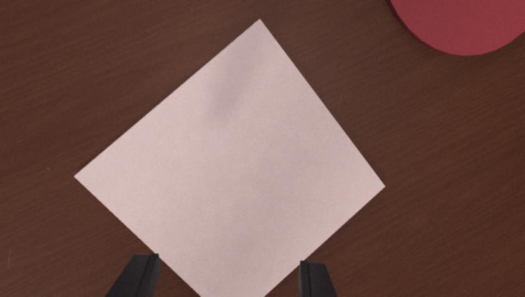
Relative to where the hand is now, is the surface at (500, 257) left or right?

Going by the photo, right.

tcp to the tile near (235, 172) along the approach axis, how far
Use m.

Roughly 0.051 m ahead of the tips.

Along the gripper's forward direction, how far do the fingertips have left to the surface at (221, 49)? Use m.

Looks like 0.071 m.

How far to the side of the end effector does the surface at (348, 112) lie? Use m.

Looks like 0.049 m right.

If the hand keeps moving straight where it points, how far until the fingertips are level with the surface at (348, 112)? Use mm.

76 mm more.

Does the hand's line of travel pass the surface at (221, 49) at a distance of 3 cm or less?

no

